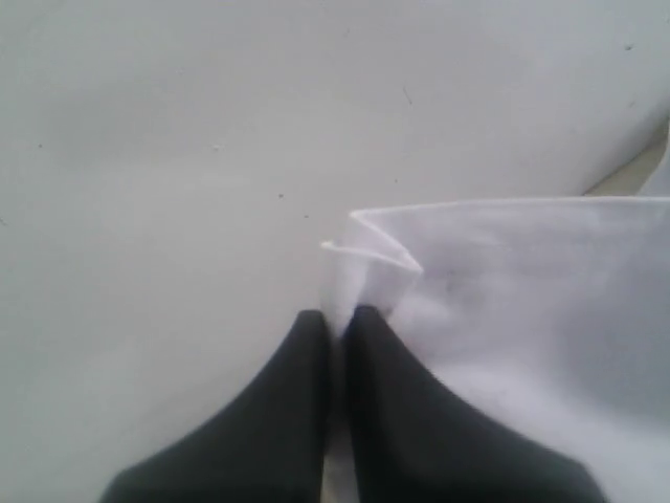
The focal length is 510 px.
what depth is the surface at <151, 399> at 24.4cm
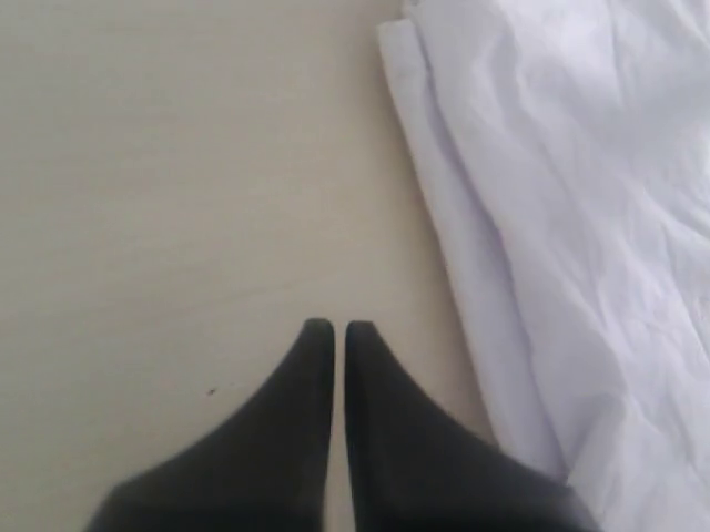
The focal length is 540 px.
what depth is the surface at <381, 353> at 9.7cm
